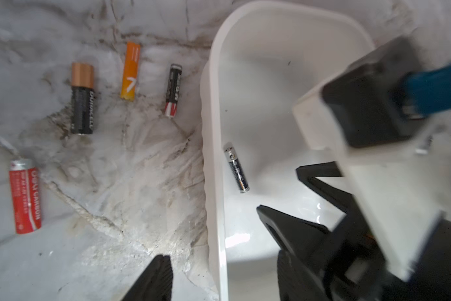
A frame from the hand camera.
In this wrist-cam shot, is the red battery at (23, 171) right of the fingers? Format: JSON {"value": false}
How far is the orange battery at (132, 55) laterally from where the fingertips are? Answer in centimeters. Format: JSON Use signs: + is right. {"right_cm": -7.1}
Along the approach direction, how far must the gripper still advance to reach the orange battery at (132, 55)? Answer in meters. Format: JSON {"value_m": 0.114}
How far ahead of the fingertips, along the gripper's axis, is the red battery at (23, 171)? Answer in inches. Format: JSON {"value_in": 2.3}
